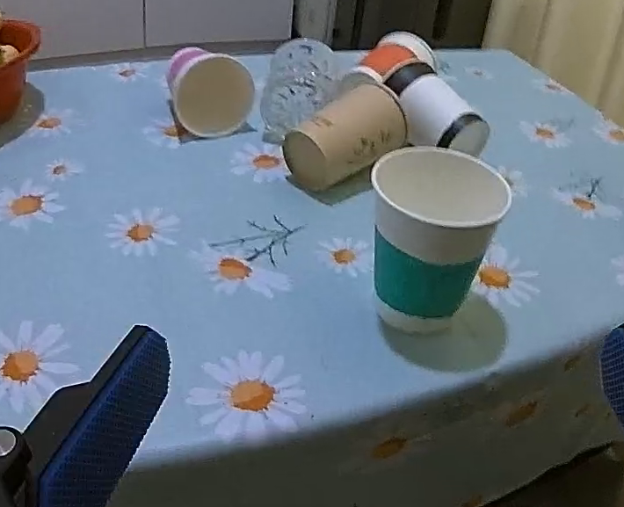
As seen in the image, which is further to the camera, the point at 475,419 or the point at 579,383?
the point at 579,383

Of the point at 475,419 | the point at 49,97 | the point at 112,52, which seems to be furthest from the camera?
the point at 112,52

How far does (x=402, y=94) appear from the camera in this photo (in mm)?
458

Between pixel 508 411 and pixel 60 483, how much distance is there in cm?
31.6

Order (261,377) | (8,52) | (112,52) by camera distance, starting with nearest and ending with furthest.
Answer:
(261,377)
(8,52)
(112,52)

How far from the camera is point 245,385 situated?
0.924ft

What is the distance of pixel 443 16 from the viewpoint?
1.318 m

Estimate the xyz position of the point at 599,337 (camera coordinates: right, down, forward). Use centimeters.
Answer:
(18.7, 6.1, 32.1)

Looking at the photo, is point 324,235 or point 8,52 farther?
point 8,52

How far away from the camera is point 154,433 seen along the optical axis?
253 mm

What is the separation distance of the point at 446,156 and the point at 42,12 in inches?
63.53

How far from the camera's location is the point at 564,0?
3.607 ft

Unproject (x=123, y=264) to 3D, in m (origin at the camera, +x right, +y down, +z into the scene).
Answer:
(-0.125, 0.009, 0.345)

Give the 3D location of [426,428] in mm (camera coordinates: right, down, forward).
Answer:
(64, 104, 302)

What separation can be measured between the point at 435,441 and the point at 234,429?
0.132m

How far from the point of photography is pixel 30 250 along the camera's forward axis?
13.55 inches

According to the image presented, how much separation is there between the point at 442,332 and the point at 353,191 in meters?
0.154

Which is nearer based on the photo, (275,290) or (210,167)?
(275,290)

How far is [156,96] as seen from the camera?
536 millimetres

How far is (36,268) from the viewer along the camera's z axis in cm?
33.2

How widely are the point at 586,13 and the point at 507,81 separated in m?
0.659

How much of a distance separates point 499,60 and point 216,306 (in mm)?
588

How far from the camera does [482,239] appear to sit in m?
0.267
